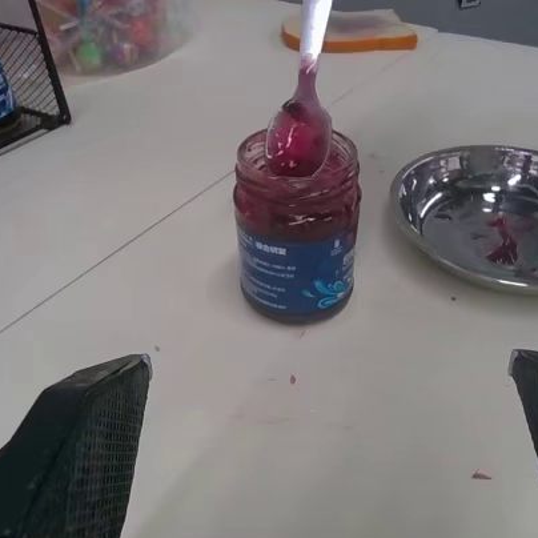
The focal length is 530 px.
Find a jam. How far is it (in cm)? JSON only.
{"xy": [294, 180], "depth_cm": 20.8}
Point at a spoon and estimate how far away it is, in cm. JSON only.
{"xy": [302, 104], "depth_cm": 20.8}
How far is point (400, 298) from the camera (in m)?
0.273
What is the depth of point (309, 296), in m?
0.244
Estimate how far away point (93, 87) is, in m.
0.484
